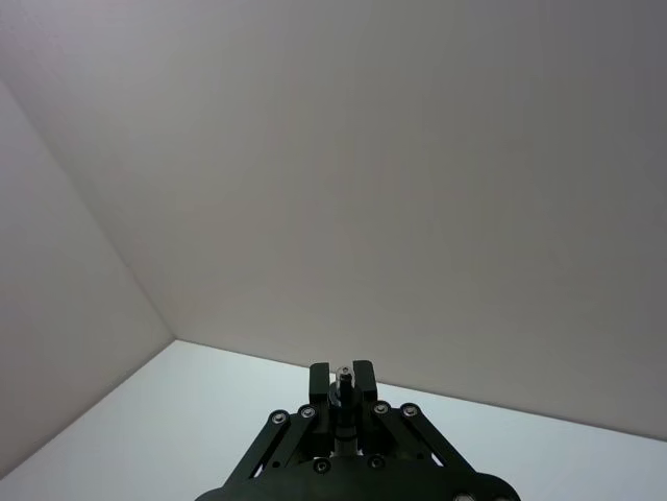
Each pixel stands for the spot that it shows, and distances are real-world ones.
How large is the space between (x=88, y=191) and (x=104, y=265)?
0.489 feet

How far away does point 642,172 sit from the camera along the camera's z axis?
26.1cm

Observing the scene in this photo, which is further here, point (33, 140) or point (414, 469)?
point (33, 140)

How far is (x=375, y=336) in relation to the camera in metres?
0.516

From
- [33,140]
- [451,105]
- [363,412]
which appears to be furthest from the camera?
[33,140]

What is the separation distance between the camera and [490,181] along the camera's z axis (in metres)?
0.324

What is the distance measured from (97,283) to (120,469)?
0.360 metres

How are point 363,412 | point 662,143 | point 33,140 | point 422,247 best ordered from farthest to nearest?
point 33,140, point 422,247, point 662,143, point 363,412

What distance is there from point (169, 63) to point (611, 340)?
0.519m

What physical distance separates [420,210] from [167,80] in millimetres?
336

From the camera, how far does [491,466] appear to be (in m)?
0.398

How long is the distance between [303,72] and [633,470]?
1.473 feet

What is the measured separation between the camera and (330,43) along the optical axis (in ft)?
1.122

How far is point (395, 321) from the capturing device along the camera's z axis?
479mm

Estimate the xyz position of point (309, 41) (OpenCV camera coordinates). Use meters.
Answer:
(-0.019, -0.181, 0.353)

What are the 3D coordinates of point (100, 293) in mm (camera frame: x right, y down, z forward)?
(-459, 86, 812)

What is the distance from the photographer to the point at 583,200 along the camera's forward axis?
0.954ft

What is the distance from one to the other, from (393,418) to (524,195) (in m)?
0.233

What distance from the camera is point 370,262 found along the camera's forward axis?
452 mm

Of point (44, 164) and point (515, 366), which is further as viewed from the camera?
point (44, 164)

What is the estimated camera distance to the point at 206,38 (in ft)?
1.359

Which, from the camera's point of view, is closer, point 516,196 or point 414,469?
point 414,469

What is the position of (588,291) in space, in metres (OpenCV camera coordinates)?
(0.205, 0.033, 0.324)
